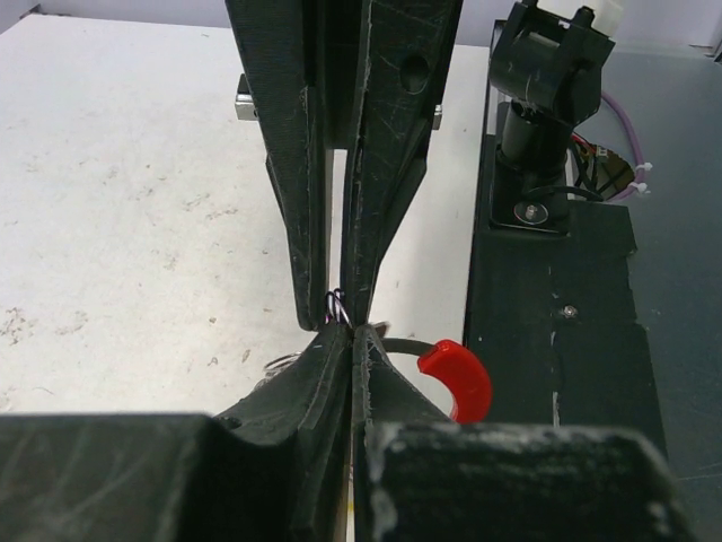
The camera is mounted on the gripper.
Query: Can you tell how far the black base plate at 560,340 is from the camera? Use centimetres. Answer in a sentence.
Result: The distance from the camera to the black base plate at 560,340 is 36.4 centimetres.
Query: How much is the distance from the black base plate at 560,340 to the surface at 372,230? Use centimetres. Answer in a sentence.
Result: Measured in 3D, the distance from the black base plate at 560,340 to the surface at 372,230 is 27.1 centimetres.
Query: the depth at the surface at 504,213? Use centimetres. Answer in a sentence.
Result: Relative to the camera, the surface at 504,213 sits at a depth of 44.1 centimetres.
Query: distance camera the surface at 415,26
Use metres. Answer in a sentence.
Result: The surface at 415,26 lies at roughly 0.127 metres from the camera.
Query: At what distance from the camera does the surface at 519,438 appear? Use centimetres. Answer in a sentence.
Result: In this image, the depth of the surface at 519,438 is roughly 3.2 centimetres.
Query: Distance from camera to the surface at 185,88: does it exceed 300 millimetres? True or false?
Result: True.
